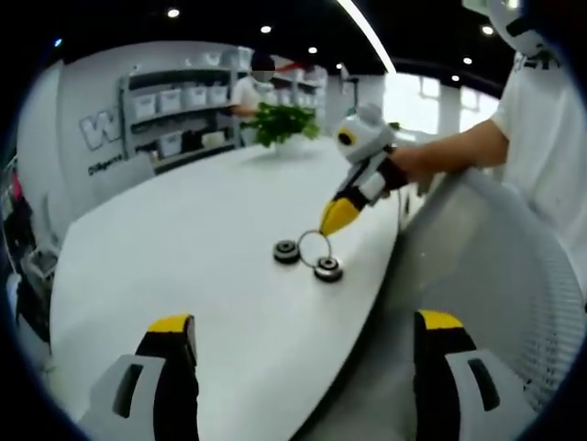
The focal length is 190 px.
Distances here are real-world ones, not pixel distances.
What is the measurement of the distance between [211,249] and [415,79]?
5.599 m

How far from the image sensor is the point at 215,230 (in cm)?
38.5

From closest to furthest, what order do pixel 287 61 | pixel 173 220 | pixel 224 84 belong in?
pixel 173 220 → pixel 224 84 → pixel 287 61

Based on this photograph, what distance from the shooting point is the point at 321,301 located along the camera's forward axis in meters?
0.236

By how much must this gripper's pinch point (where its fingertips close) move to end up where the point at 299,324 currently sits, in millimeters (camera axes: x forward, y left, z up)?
(92, 4, -57)

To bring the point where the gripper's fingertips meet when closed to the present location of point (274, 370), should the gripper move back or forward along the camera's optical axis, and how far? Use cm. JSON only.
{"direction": "forward", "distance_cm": 4.2}

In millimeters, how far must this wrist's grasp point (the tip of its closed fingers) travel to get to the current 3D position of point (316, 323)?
109

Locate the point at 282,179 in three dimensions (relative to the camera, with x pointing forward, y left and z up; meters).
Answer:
(0.649, 0.061, 0.156)

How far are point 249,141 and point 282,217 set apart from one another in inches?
48.37

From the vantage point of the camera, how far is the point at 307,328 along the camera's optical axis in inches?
7.99

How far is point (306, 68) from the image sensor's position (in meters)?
3.198

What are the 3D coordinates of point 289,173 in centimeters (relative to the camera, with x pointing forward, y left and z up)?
(71.2, 3.9, 19.6)

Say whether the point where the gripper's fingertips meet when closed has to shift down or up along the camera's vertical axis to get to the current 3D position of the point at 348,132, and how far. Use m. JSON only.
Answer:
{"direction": "up", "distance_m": 0.184}

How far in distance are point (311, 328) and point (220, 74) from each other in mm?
2922

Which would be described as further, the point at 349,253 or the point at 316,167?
the point at 316,167

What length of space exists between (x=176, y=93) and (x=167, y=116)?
373mm

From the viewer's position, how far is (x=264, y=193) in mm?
546

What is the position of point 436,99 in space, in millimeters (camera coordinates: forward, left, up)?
(3133, -3333, 3077)

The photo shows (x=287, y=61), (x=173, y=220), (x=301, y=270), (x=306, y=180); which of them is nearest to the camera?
(x=301, y=270)

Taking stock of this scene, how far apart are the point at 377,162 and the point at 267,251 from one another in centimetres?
22.1

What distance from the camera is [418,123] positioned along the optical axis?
367.7cm

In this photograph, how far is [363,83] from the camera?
4.023 meters

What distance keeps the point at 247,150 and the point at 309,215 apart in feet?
3.435

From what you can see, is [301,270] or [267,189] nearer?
[301,270]

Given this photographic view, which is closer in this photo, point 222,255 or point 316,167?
point 222,255

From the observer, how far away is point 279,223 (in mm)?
402

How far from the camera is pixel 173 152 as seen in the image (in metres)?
1.878
